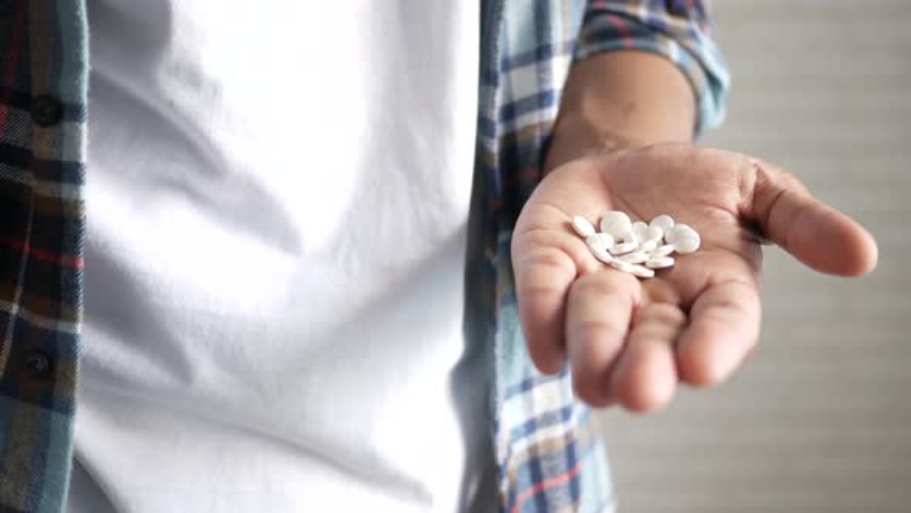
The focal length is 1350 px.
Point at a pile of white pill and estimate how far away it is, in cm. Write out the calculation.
Position in the image: (636, 241)
Opposite edges: (573, 229), (698, 248)
Apparent size = sqrt((698 - 573)^2 + (248 - 229)^2) = 126 px
Physical size: about 4.8 cm
Distance = focal length * physical size / apparent size = 1350 * 4.8 / 126 = 51.4 cm
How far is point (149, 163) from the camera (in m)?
0.519
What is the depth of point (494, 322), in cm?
56.7
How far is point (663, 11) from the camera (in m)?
0.636
